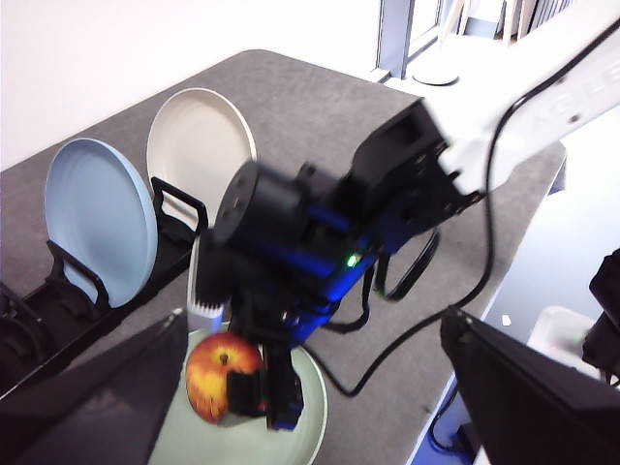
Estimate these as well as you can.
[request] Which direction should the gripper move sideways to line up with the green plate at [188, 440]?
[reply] left
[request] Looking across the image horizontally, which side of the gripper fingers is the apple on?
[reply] left
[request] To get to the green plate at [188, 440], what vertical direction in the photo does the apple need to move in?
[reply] down
